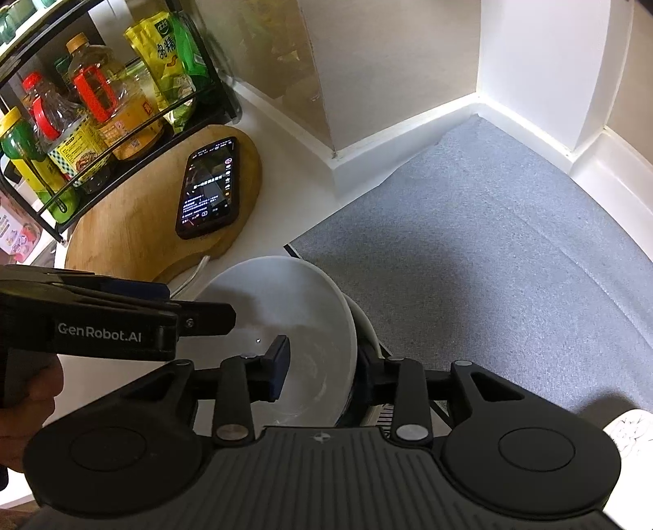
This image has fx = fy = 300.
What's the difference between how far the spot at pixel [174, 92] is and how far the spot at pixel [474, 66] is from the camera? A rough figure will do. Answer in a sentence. I'd say 11cm.
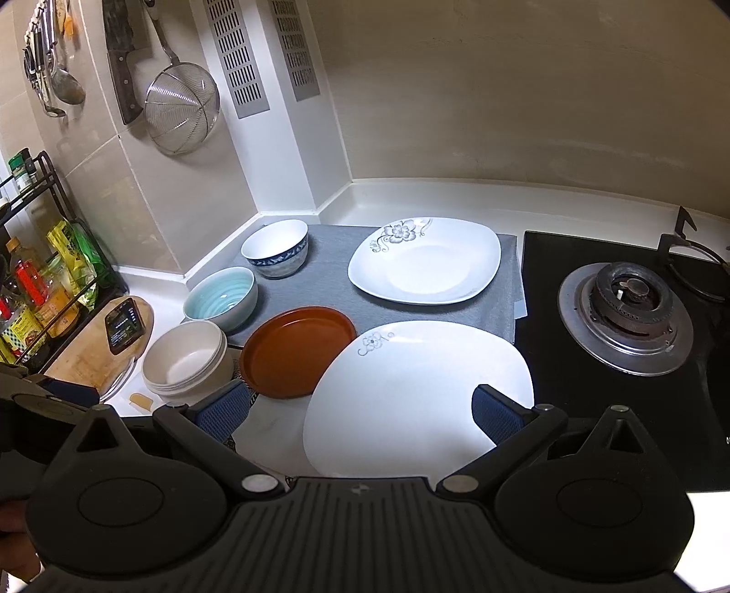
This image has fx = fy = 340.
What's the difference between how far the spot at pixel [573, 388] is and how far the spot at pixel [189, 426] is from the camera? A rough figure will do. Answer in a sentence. I'd say 20cm.
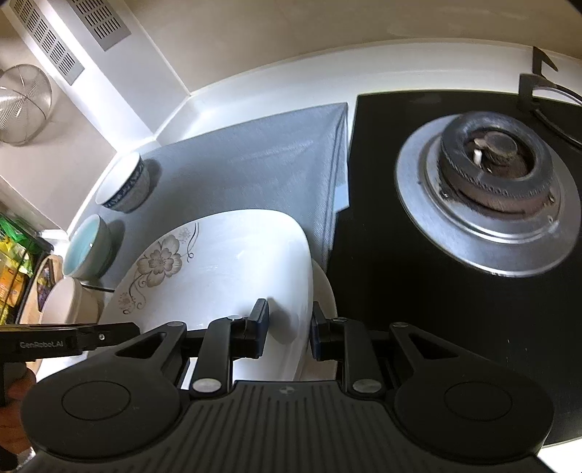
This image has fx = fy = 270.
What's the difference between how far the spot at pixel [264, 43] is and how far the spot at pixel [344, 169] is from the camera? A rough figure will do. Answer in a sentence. I'd say 12cm.
